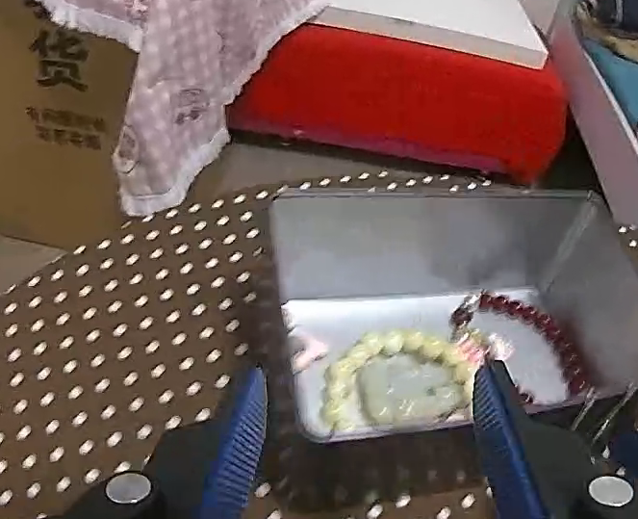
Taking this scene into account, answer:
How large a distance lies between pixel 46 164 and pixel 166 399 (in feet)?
2.98

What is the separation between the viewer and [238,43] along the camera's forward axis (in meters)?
0.90

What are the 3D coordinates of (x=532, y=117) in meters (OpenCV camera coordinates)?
(0.488, -0.324, 1.279)

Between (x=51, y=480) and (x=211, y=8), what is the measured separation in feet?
2.13

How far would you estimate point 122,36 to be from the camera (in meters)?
0.69

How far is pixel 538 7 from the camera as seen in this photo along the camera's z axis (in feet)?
4.68

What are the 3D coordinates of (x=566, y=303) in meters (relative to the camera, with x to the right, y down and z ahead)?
(0.114, 0.021, 0.258)

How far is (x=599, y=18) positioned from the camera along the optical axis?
1.21 metres

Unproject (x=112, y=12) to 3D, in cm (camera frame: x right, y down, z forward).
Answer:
(-26.6, -30.4, 67.2)

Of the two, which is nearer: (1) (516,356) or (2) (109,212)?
(1) (516,356)

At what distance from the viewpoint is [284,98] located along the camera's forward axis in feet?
4.25

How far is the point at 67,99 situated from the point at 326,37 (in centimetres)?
55.9

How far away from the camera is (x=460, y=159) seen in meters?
1.39

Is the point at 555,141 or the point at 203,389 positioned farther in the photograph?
the point at 555,141

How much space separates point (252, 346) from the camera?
0.812 feet

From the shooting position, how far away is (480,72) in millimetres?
1210

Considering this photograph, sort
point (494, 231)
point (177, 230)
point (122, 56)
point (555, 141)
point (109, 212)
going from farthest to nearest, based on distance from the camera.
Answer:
point (555, 141), point (109, 212), point (122, 56), point (177, 230), point (494, 231)

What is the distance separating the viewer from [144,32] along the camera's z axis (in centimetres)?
67.0

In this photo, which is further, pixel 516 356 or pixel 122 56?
pixel 122 56

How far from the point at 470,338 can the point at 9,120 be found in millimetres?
946

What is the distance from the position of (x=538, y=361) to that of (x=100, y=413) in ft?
0.62

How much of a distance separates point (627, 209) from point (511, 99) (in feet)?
1.28

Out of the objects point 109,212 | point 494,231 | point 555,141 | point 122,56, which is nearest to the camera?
point 494,231
